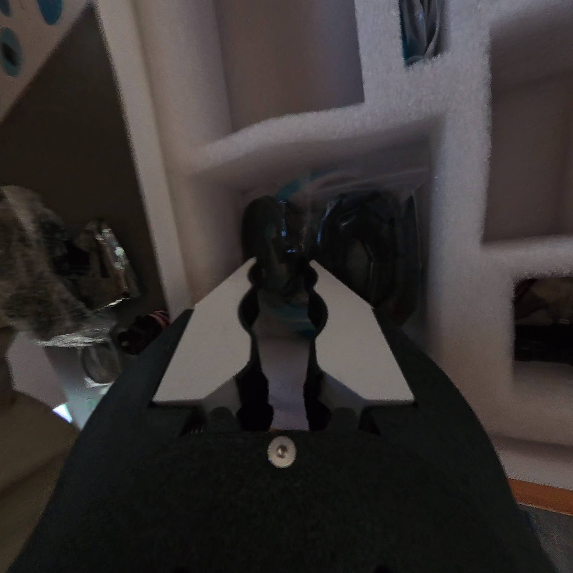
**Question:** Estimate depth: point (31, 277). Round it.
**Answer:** 9 inches.

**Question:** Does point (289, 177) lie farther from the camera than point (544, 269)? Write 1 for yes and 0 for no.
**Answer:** 1

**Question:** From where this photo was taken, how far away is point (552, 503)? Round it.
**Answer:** 3 inches.

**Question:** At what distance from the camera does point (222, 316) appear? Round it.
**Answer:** 4 inches.

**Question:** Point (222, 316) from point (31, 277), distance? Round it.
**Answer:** 10 inches.

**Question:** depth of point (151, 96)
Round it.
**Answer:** 5 inches.

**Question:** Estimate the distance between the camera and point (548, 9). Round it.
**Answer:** 3 inches.

